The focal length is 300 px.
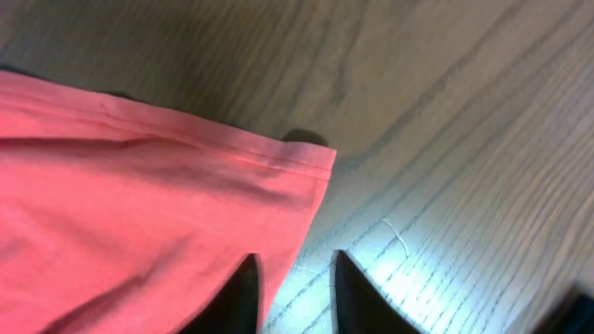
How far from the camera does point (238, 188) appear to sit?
179mm

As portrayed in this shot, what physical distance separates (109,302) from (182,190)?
84 mm

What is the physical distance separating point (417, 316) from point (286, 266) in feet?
0.308

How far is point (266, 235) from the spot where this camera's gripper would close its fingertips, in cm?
9.2

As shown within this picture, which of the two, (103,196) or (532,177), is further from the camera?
(532,177)

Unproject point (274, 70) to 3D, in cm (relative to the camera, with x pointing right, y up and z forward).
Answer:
(-1.2, 5.8, 18.4)

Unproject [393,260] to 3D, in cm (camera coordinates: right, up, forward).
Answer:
(6.4, -6.1, 19.5)

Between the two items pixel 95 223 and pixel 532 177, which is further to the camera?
pixel 532 177

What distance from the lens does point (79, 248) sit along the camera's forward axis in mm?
175

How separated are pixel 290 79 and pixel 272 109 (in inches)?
0.86

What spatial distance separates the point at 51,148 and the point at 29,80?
4.4cm

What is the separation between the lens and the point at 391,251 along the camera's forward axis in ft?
0.637

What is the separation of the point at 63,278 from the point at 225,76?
0.509 ft

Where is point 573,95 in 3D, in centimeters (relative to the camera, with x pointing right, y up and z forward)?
(17.8, 4.5, 19.1)

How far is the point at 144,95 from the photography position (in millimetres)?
182

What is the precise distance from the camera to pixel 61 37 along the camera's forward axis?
6.98 inches

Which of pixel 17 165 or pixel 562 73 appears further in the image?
pixel 562 73

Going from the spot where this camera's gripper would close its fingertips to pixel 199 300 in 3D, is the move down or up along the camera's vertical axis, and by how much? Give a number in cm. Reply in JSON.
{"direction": "down", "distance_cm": 4.8}

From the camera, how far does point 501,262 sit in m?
0.197

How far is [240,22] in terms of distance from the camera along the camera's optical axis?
0.181 meters

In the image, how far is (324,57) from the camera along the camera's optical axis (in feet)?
0.603

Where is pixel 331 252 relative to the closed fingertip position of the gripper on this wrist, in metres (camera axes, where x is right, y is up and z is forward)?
(0.024, -0.021, 0.098)

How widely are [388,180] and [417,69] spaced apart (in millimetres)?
72

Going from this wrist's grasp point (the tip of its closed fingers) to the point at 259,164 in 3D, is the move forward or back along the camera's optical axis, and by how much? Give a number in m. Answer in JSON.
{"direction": "forward", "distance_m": 0.088}

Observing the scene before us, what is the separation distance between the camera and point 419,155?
0.190 meters
